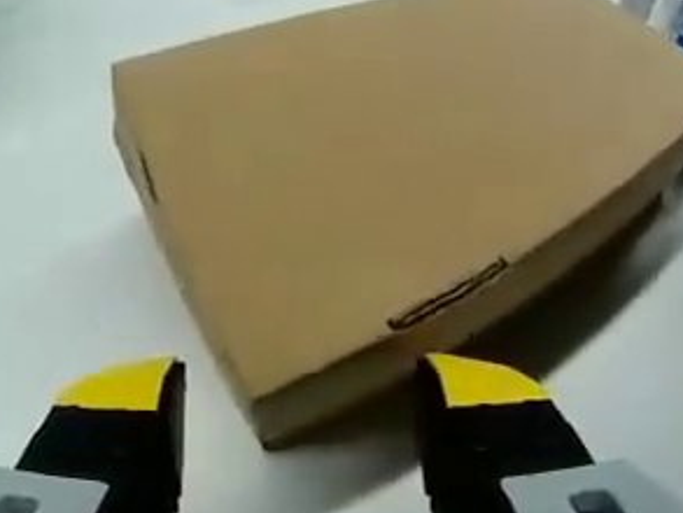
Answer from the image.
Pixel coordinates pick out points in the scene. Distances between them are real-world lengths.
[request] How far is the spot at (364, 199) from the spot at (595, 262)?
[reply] 174 millimetres
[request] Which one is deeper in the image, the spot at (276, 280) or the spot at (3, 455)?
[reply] The spot at (3, 455)
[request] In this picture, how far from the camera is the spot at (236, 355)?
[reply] 117 millimetres
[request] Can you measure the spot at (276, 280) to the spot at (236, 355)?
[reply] 23 millimetres
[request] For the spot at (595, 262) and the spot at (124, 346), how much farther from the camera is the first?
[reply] 44 millimetres
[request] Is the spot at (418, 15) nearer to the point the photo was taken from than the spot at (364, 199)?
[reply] No
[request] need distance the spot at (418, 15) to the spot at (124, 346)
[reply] 208 millimetres
